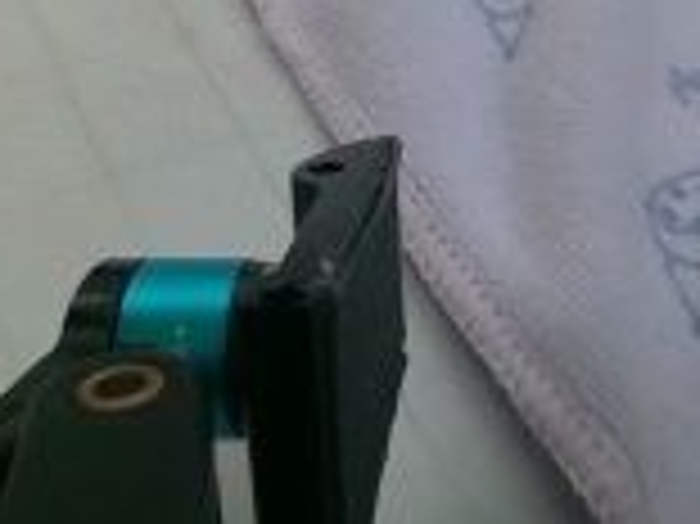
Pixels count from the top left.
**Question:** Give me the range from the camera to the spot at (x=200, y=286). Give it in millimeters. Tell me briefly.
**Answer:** From where the picture was taken, the spot at (x=200, y=286) is about 81 mm away.

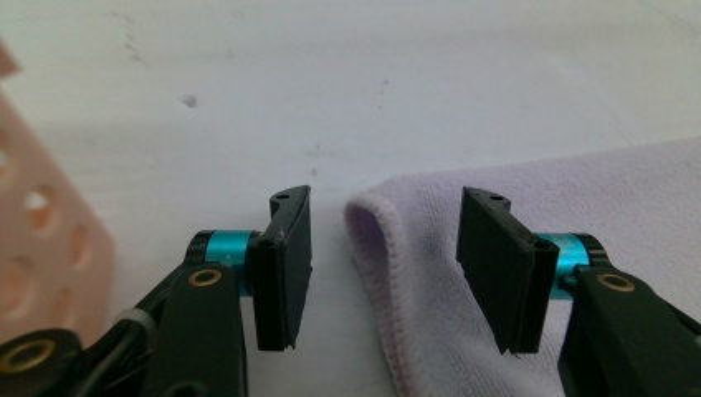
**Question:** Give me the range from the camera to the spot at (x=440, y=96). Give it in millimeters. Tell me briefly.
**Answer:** From where the picture was taken, the spot at (x=440, y=96) is about 165 mm away.

